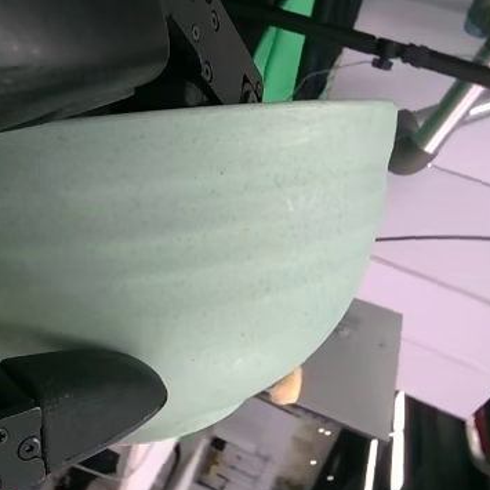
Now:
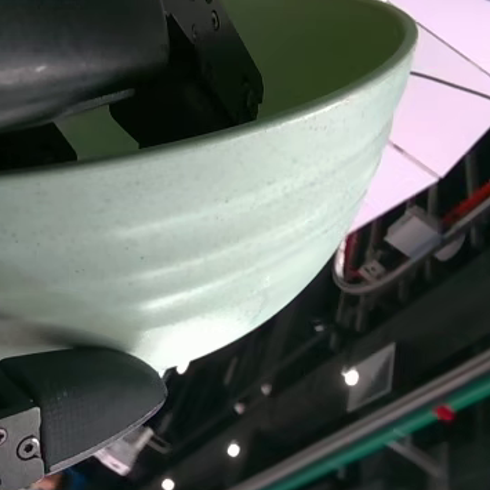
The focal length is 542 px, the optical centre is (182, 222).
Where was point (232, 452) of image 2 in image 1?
out of view
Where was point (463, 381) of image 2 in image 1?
out of view
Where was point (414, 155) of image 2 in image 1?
out of view
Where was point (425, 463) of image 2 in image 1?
out of view
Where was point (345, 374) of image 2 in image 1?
out of view
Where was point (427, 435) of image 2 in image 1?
out of view
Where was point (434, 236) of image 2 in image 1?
out of view
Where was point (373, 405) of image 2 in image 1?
out of view
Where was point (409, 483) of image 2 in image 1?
out of view
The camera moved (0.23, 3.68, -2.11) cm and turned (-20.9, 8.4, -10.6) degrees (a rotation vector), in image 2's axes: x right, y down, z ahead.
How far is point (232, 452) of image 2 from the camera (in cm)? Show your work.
In image 1: out of view, so can't triangulate
Estimated depth ≈ 533.4 cm
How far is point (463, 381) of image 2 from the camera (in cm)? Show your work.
In image 1: out of view, so can't triangulate
Estimated depth ≈ 324.7 cm
